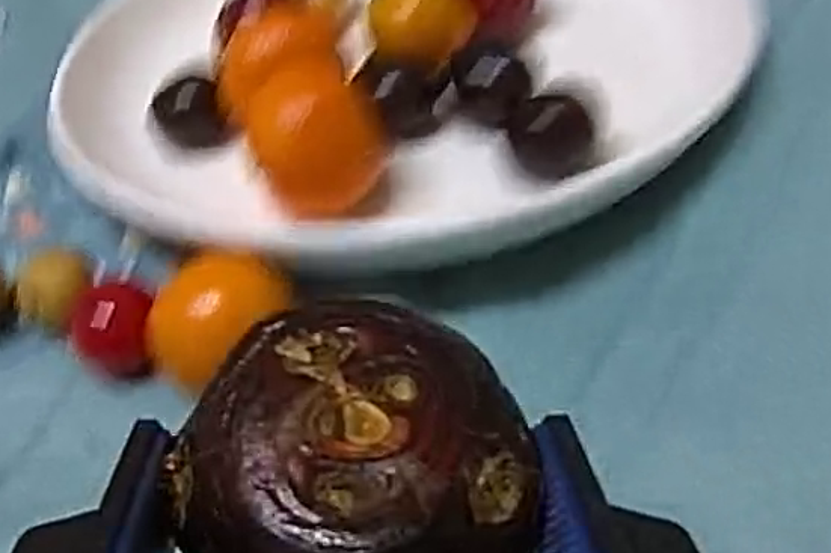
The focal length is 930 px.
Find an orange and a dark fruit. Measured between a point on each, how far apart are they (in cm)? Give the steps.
Orange: at (216, 294), depth ≈ 23.9 cm
Dark fruit: at (350, 472), depth ≈ 10.3 cm
Offset across the image ≈ 3.7 cm
Depth offset = 23.9 - 10.3 = 13.6 cm
Straight-line distance = sqrt(offset across the image^2 + depth offset^2) = sqrt(3.7^2 + 13.6^2) = 14.1 cm
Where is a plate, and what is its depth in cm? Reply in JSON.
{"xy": [652, 9], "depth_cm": 33.7}
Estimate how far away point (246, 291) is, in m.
0.239
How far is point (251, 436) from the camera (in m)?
0.108
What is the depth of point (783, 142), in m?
0.260
